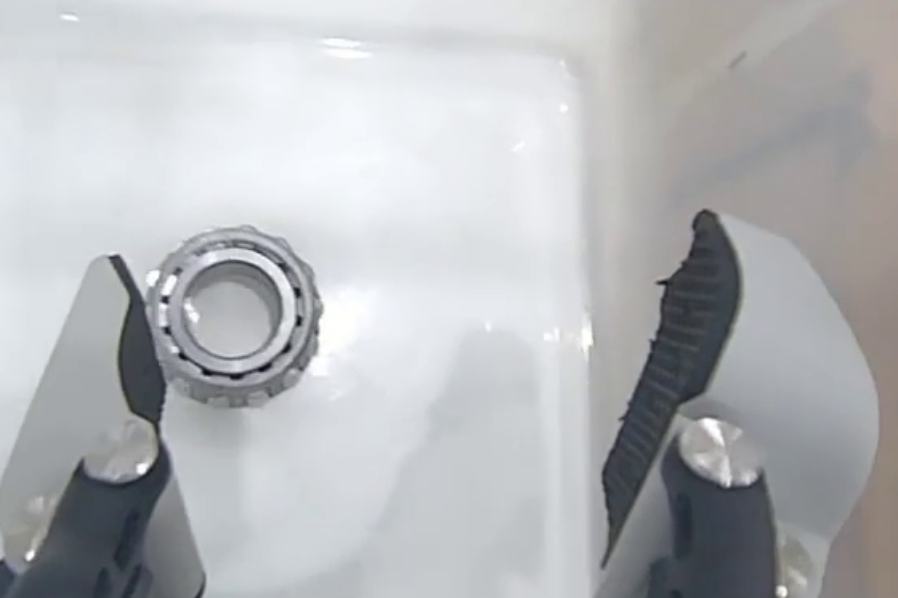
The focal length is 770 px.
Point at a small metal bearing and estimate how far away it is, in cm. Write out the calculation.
Pixel: (233, 297)
Endpoints: (218, 230), (256, 404)
Apparent size = sqrt((256 - 218)^2 + (404 - 230)^2) = 178 px
Real size ≈ 3.7 cm
Distance = focal length * real size / apparent size = 770 * 3.7 / 178 = 16.0 cm
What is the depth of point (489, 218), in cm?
18.2
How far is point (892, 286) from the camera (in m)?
0.10
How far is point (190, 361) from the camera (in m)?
0.16
